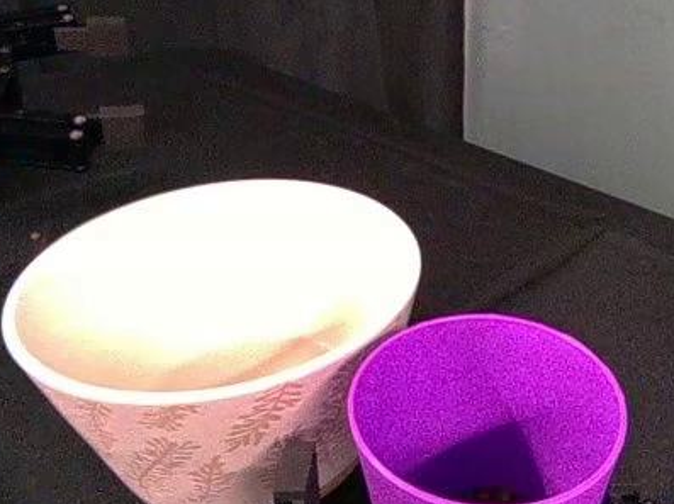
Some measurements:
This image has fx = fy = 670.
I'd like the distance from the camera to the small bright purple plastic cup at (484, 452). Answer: approximately 0.169 meters
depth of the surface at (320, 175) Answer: approximately 0.470 meters
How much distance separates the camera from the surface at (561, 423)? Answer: approximately 0.154 meters
